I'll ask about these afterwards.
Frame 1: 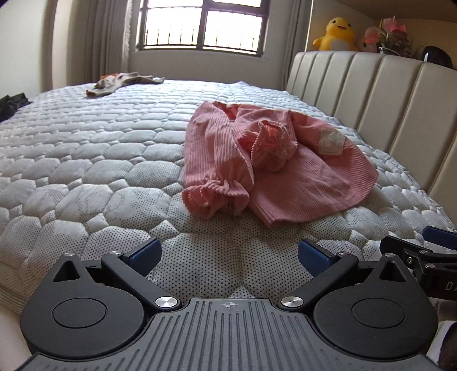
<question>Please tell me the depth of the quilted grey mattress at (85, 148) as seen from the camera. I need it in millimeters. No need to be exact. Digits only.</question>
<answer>319</answer>
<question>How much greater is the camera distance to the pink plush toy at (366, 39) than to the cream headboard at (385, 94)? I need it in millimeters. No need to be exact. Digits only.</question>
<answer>176</answer>
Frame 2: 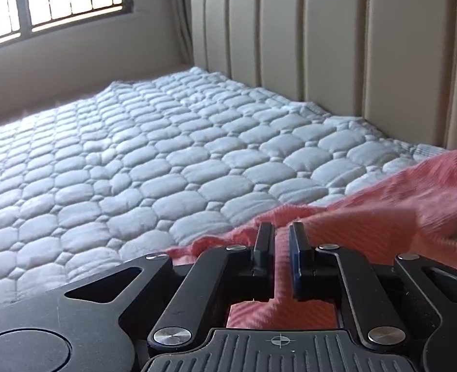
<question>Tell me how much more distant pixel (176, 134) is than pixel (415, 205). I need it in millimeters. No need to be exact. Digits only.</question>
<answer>366</answer>
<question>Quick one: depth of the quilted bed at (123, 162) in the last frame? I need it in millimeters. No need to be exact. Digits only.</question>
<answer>661</answer>
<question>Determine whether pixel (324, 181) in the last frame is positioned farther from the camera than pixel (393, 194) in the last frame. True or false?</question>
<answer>True</answer>
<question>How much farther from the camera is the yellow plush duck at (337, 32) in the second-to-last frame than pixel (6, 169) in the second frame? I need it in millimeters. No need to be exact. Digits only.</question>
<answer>256</answer>
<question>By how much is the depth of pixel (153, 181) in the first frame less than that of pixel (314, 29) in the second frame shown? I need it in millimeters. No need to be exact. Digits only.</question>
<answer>420</answer>
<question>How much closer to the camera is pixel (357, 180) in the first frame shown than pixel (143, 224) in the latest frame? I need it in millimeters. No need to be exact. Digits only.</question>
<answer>172</answer>
